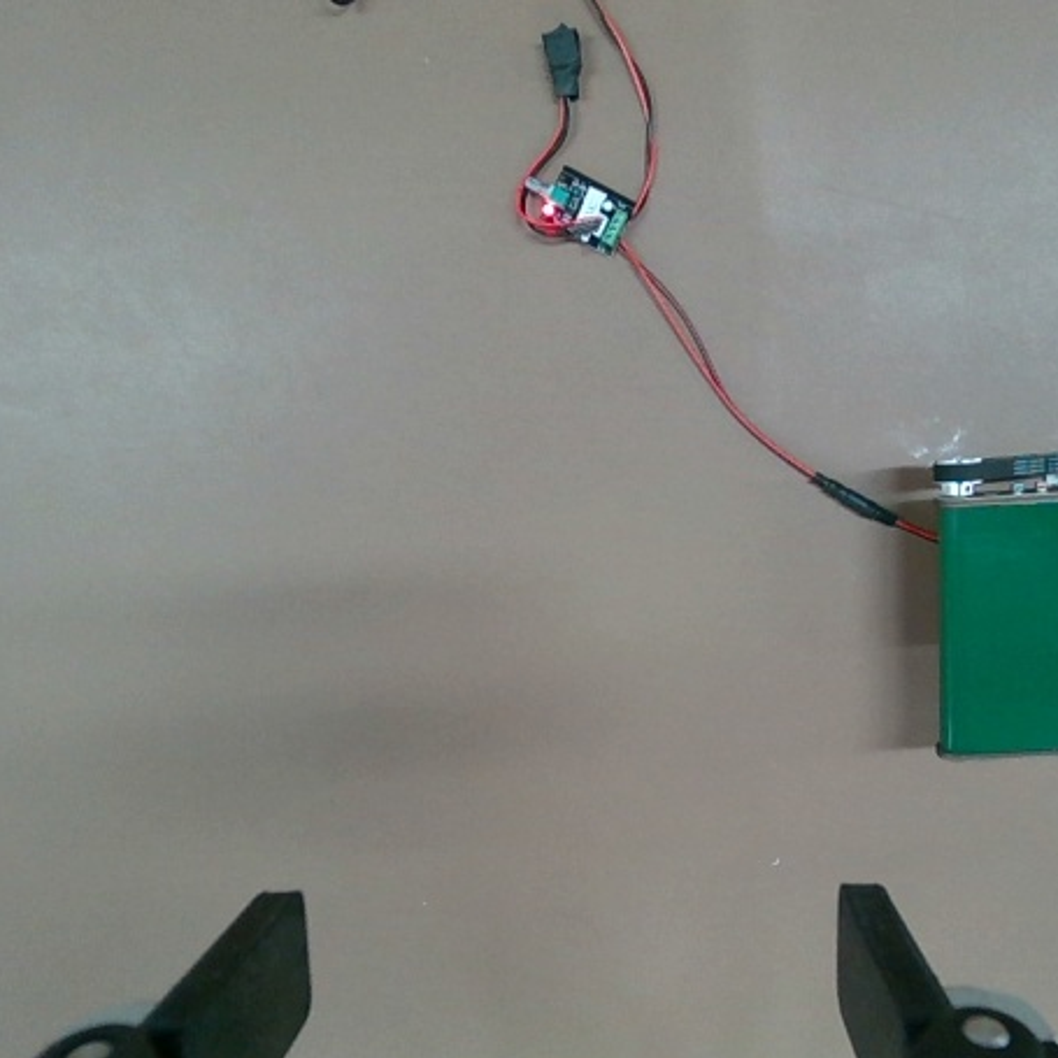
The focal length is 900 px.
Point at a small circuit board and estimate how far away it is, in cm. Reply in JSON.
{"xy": [584, 198], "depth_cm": 54.1}
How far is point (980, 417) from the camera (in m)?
0.57
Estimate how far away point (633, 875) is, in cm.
63.2
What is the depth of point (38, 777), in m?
0.63
